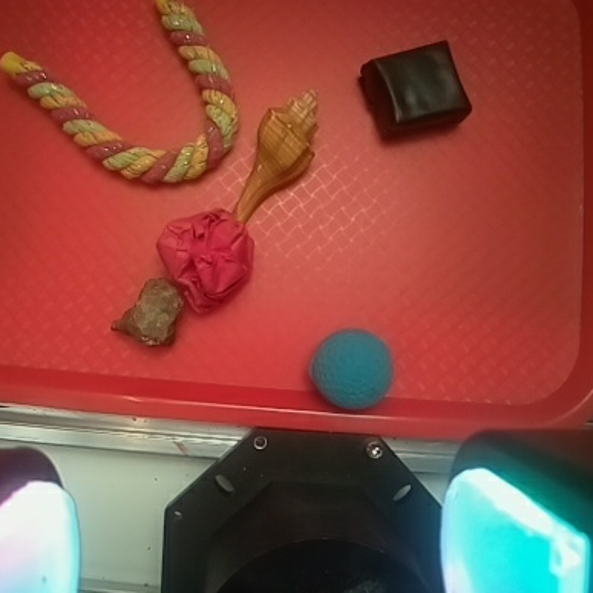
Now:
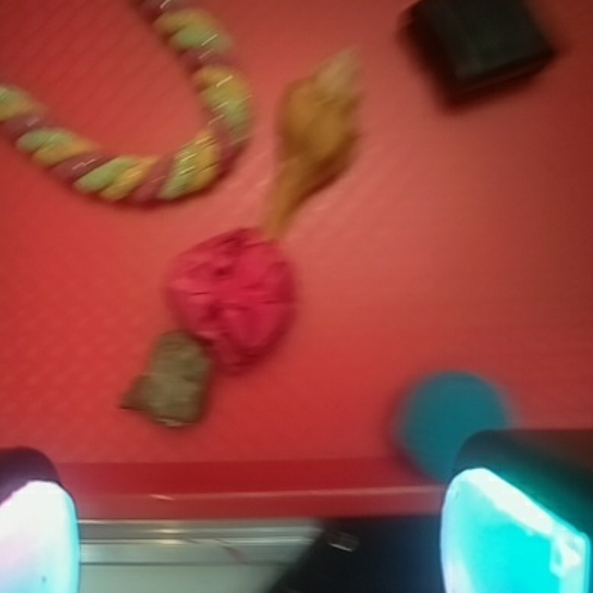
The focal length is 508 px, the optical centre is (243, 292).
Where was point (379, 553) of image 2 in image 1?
[288, 458]
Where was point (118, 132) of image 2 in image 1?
[138, 128]
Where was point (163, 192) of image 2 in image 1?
[166, 177]
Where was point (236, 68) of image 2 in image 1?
[231, 93]
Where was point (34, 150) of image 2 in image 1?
[75, 134]
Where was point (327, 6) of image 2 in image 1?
[305, 55]
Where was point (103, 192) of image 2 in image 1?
[123, 171]
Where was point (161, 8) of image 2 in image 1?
[185, 39]
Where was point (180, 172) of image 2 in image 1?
[180, 164]
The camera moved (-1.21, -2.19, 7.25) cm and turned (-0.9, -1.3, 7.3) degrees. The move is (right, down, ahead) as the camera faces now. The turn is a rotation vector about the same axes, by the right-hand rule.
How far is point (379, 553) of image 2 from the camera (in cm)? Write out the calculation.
In image 1: (288, 458)
Lens distortion: too large to triangulate
Depth ~ 18.8 cm
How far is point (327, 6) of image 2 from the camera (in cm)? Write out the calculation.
In image 1: (305, 55)
Lens distortion: too large to triangulate
Depth ~ 21.4 cm
